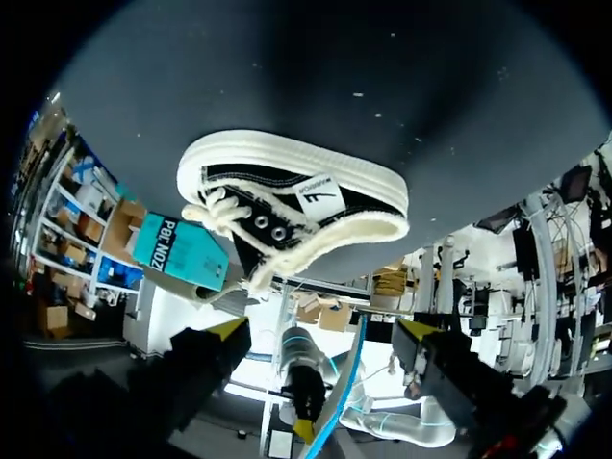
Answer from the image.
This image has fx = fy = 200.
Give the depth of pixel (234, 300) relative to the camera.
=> 2826 mm.
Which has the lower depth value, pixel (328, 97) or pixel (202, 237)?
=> Pixel (328, 97).
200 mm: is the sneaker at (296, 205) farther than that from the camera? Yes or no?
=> No.
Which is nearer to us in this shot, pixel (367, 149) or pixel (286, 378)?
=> Pixel (367, 149).
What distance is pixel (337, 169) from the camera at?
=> 168 mm.
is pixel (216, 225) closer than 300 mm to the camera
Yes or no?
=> Yes.
